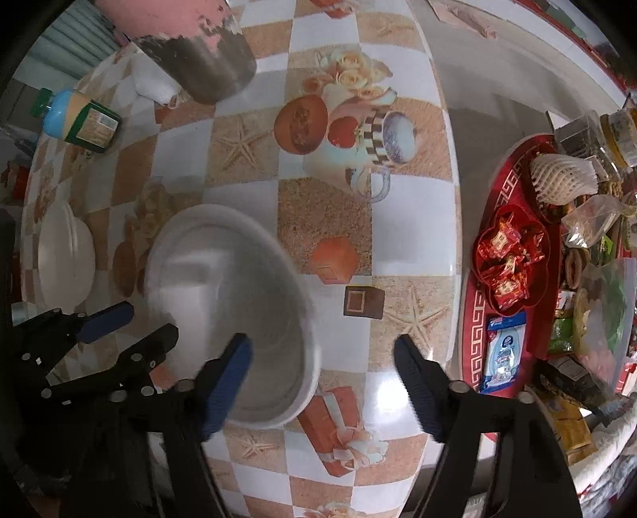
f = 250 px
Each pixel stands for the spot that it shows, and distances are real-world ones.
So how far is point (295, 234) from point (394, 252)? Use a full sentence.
A string stretched from point (295, 234) to point (394, 252) would measure 6.5 cm.
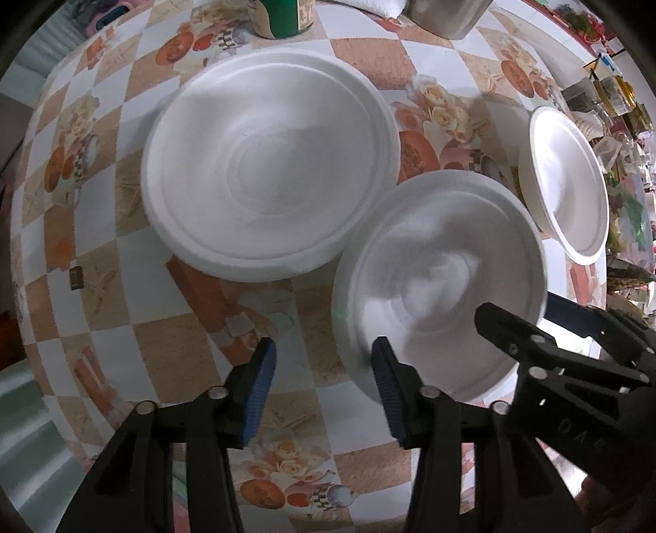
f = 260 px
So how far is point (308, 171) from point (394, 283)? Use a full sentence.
A string stretched from point (308, 171) to point (394, 283) would measure 8.4 cm.
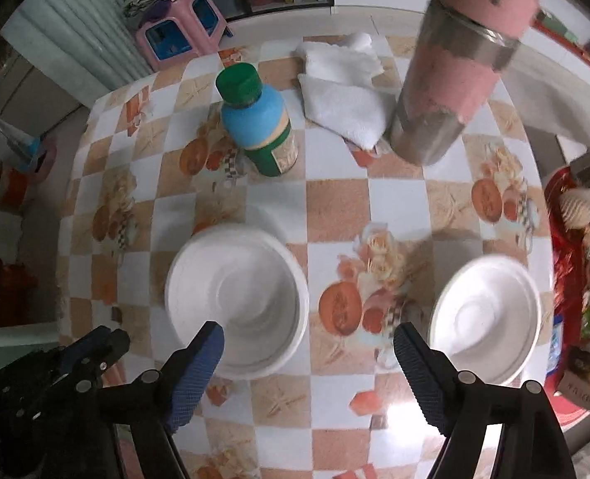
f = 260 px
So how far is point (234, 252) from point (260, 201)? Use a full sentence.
A string stretched from point (234, 252) to point (260, 201) would measure 6.1 cm.
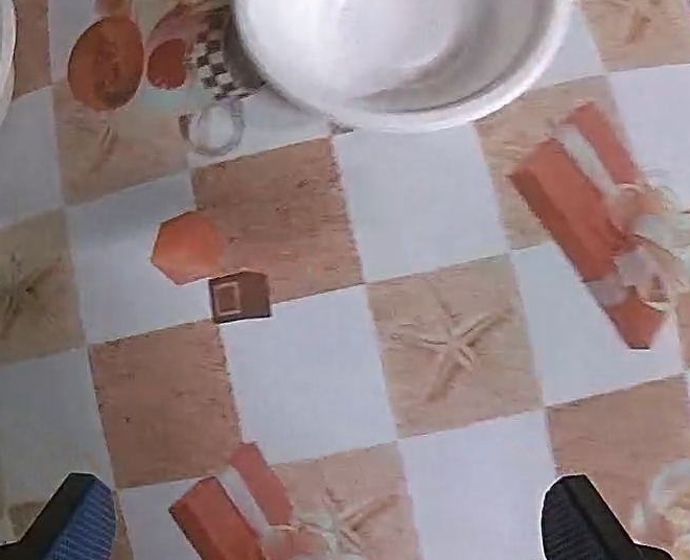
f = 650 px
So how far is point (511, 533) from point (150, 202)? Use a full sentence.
A string stretched from point (511, 533) to point (150, 202) would measure 20.9 cm.
